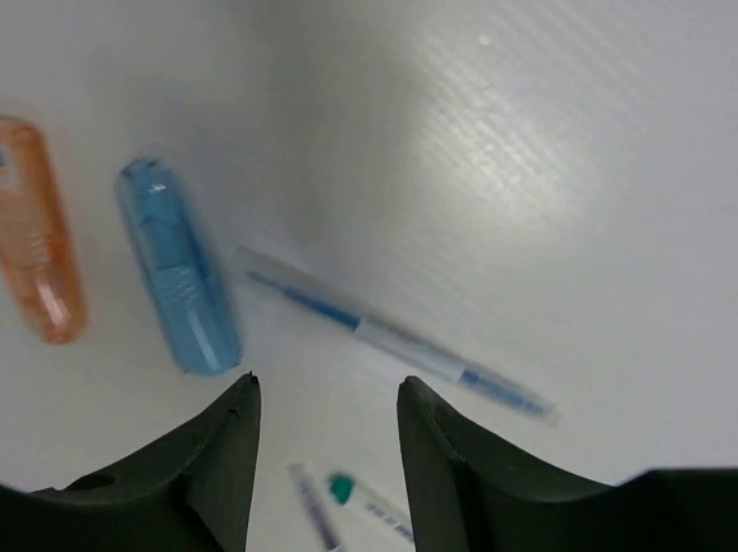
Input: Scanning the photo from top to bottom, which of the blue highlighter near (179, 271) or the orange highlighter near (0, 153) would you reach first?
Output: the orange highlighter
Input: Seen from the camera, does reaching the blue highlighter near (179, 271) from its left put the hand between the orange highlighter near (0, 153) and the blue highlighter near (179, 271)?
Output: yes
